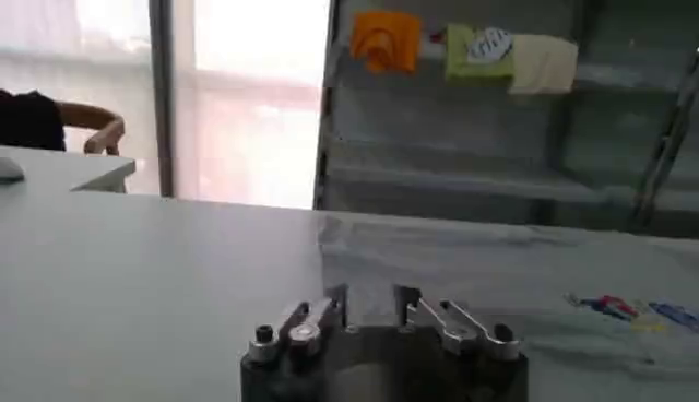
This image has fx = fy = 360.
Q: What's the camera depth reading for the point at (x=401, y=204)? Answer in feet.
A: 4.8
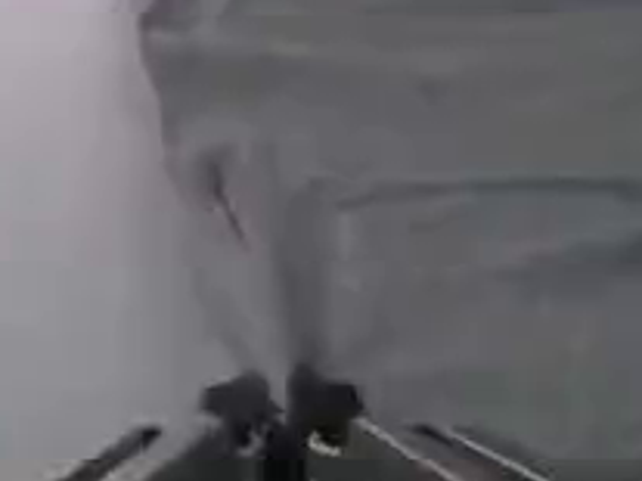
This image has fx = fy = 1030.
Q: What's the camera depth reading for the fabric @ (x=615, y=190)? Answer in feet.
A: 1.1
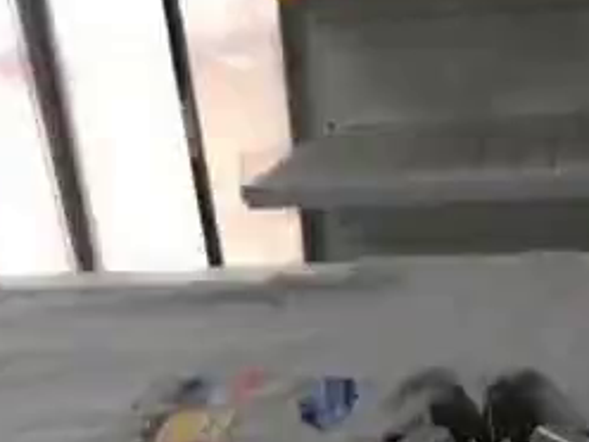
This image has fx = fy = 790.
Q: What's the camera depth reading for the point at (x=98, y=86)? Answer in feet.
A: 6.6
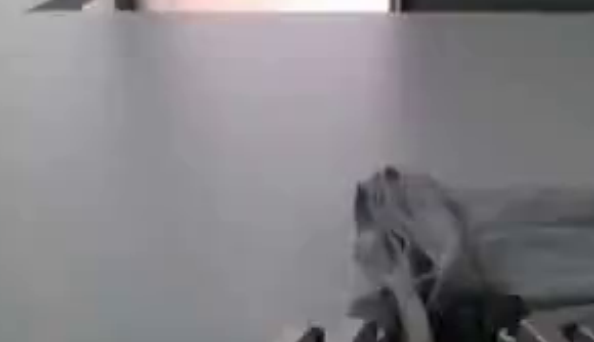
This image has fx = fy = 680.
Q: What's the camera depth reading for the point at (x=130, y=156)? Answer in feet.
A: 1.2
